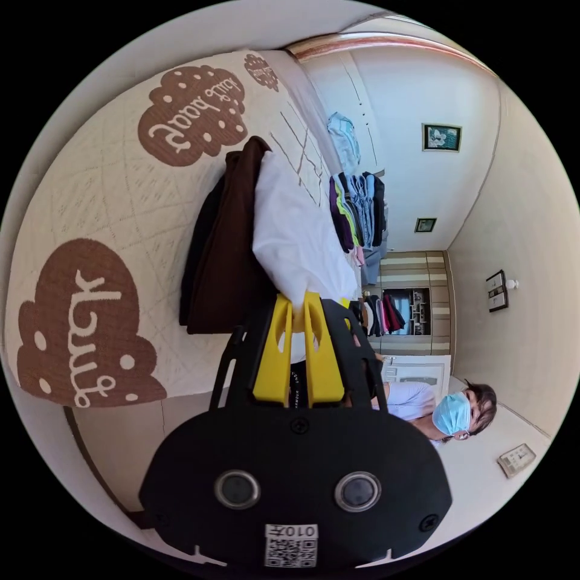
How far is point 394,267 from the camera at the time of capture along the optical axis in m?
3.942

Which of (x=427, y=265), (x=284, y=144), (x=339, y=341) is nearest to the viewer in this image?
(x=339, y=341)

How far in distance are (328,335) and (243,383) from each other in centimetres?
4.9

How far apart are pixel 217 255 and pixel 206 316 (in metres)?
0.049

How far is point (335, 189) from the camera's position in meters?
0.677

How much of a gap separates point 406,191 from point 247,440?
122.56 inches

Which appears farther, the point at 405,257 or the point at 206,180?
the point at 405,257

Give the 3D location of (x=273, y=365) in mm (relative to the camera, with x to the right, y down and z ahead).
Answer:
(-9, 32, 74)

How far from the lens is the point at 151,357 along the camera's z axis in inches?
4.34

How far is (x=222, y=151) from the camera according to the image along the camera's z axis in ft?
0.534

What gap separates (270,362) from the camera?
2.95 inches

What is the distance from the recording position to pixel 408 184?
1.828 metres

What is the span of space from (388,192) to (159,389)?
3.069 meters

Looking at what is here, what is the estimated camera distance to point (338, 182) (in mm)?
674

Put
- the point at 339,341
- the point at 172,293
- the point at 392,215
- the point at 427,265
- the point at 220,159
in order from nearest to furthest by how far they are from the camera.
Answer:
the point at 339,341 → the point at 172,293 → the point at 220,159 → the point at 392,215 → the point at 427,265

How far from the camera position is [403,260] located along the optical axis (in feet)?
12.605

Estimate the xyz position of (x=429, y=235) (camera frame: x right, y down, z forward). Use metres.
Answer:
(3.049, -1.323, 2.891)

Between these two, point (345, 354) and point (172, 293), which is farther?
point (172, 293)

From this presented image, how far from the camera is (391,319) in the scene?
1.233 m

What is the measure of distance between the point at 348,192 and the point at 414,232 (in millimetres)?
3408

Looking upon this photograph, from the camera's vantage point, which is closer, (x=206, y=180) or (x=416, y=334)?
(x=206, y=180)

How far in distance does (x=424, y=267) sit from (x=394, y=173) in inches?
111.27

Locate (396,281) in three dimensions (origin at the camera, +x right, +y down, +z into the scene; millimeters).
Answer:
(2680, -352, 3888)
